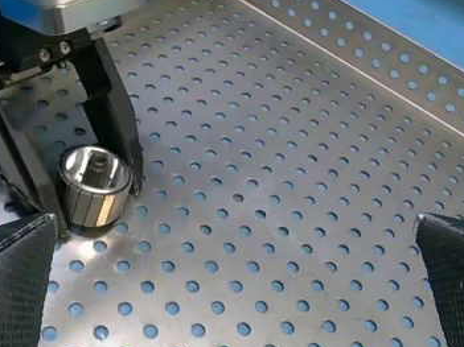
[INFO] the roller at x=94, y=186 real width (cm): 3
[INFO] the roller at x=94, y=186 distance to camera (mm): 239
